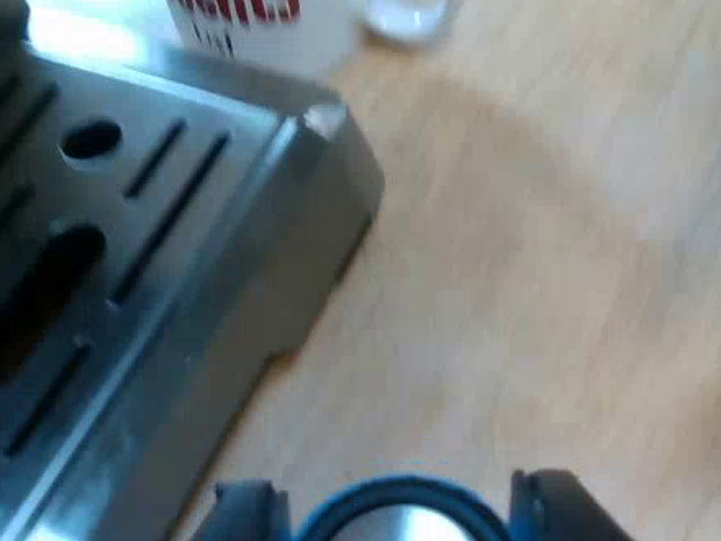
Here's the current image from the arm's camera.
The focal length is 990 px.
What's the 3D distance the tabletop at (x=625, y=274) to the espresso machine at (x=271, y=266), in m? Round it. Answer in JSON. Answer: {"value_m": 0.12}
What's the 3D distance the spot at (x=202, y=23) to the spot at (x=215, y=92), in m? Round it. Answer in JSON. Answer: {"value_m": 0.07}
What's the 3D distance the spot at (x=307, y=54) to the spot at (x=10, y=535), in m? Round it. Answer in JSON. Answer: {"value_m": 0.22}
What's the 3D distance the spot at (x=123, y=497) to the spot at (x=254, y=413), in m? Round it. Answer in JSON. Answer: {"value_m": 0.07}
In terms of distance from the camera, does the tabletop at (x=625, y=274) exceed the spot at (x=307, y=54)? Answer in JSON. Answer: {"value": false}
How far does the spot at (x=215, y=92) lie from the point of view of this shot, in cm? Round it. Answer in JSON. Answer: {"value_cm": 32}
